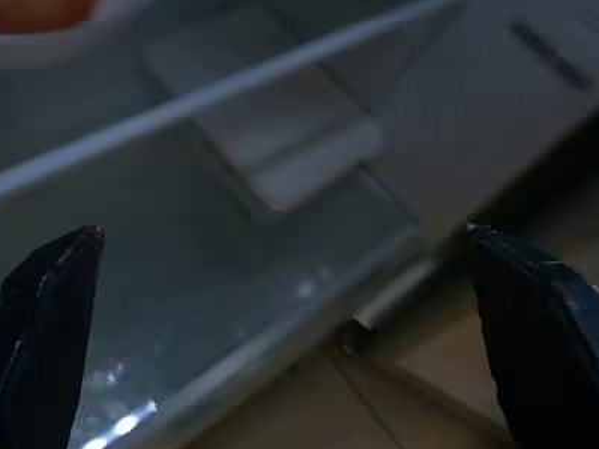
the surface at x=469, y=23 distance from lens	437 mm.
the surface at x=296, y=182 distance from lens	481 mm.
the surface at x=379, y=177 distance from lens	569 mm.
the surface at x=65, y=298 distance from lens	87 mm.
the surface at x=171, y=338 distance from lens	454 mm.
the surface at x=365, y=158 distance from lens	525 mm.
